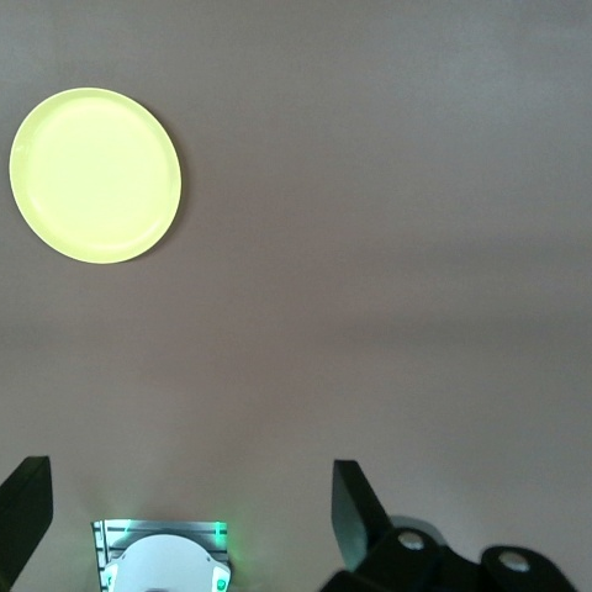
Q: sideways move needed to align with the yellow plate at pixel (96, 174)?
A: 13.2 cm to the left
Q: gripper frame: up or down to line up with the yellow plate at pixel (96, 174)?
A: Up
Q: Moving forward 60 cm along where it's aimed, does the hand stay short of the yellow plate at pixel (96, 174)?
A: Nope
